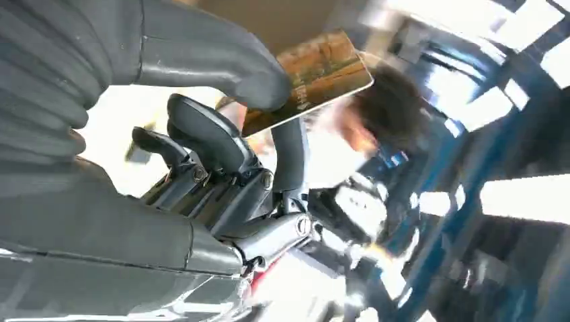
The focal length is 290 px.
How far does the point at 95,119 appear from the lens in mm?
429

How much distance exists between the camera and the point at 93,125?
0.429 meters

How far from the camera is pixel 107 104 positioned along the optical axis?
43.9 centimetres

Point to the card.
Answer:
(316, 74)
